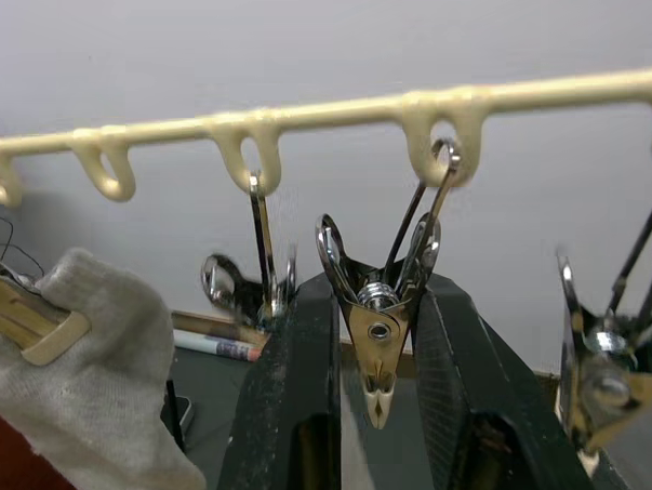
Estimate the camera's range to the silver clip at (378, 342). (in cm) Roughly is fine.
9 centimeters
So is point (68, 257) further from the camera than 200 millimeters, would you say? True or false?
false
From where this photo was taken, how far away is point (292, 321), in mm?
78 millimeters
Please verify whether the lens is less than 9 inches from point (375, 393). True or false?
true
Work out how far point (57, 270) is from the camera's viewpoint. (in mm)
137 millimeters
